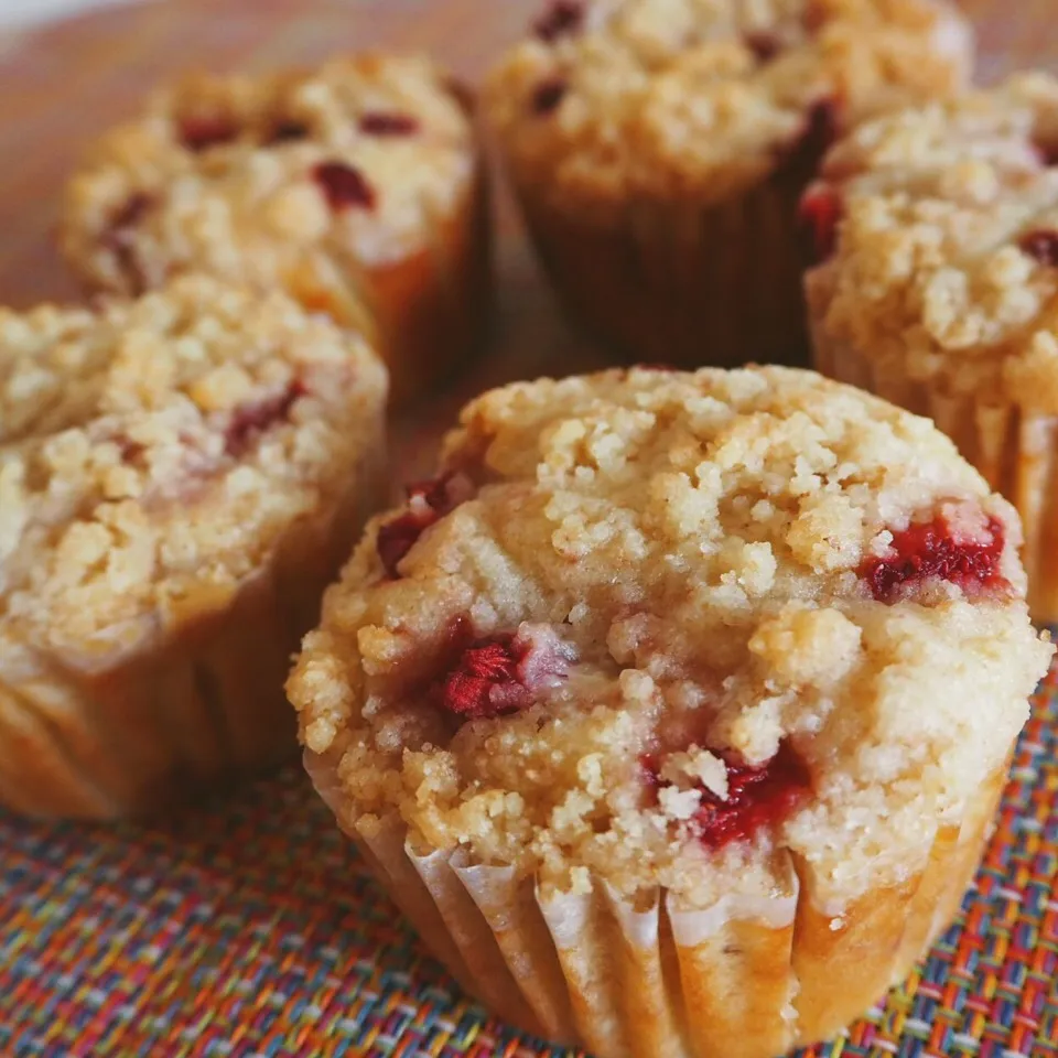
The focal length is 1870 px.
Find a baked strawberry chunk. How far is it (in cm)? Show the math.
Position in the image: (744, 797)
Edge pixels: (654, 792), (810, 786)
Apparent span = sqrt((810 - 654)^2 + (792 - 786)^2) = 156 px
Real span: about 1.5 cm
Distance from the camera = focal length * real span / apparent span = 1870 * 1.5 / 156 = 18.0 cm
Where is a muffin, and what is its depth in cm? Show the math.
Position in the image: (304, 201)
Edge pixels: (83, 164), (486, 230)
Apparent span = sqrt((486 - 83)^2 + (230 - 164)^2) = 408 px
Real span: about 6.6 cm
Distance from the camera = focal length * real span / apparent span = 1870 * 6.6 / 408 = 30.2 cm
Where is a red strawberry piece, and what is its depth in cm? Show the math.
Position in the image: (936, 560)
Edge pixels: (860, 571), (1003, 548)
Apparent span = sqrt((1003 - 860)^2 + (571 - 548)^2) = 145 px
Real span: about 1.5 cm
Distance from the camera = focal length * real span / apparent span = 1870 * 1.5 / 145 = 19.3 cm
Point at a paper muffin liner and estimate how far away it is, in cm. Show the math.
Position in the image: (681, 276)
Edge pixels: (538, 254), (800, 291)
Apparent span = sqrt((800 - 538)^2 + (291 - 254)^2) = 265 px
Real span: about 4.3 cm
Distance from the camera = focal length * real span / apparent span = 1870 * 4.3 / 265 = 30.3 cm
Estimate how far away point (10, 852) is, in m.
0.247
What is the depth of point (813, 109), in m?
0.279
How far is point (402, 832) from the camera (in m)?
0.194
